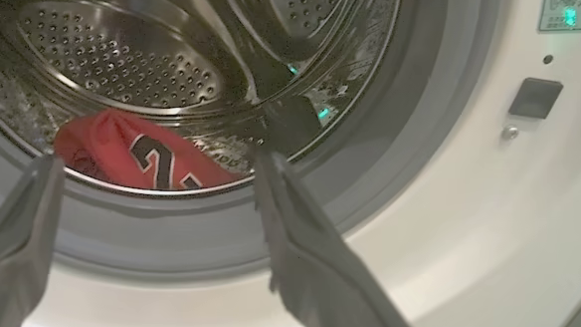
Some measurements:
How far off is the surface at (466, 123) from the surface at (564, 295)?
about 0.156 m
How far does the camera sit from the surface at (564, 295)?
about 0.380 m
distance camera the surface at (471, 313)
about 0.373 m
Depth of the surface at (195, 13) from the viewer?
about 0.603 m
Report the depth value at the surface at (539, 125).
about 0.311 m
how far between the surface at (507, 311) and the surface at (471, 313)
about 0.026 m
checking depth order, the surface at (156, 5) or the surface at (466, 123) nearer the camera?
the surface at (466, 123)
